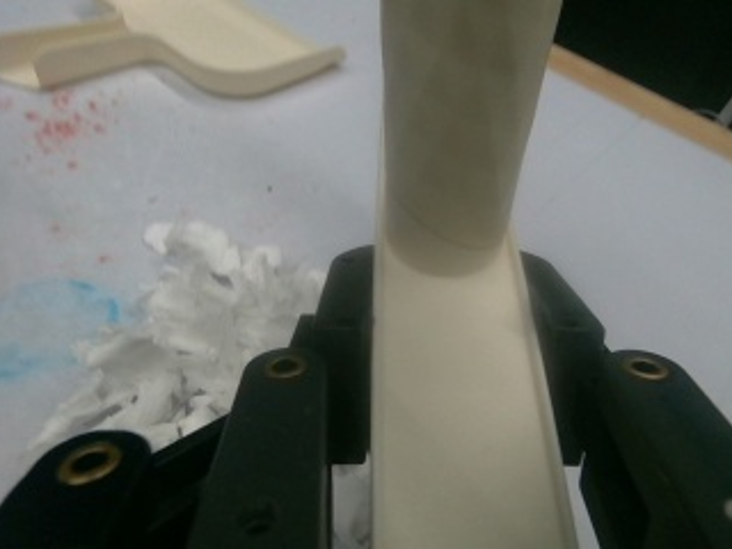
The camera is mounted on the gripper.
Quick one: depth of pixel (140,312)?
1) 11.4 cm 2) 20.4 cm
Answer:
2) 20.4 cm
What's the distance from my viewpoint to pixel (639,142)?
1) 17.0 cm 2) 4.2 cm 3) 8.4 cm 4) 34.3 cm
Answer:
4) 34.3 cm
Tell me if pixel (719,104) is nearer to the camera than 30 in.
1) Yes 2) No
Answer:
2) No
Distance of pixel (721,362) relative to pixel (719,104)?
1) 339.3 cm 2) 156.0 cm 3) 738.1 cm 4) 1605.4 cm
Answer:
2) 156.0 cm
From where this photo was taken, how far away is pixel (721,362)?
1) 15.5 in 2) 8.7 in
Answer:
2) 8.7 in
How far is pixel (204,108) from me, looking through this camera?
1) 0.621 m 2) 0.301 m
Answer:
2) 0.301 m
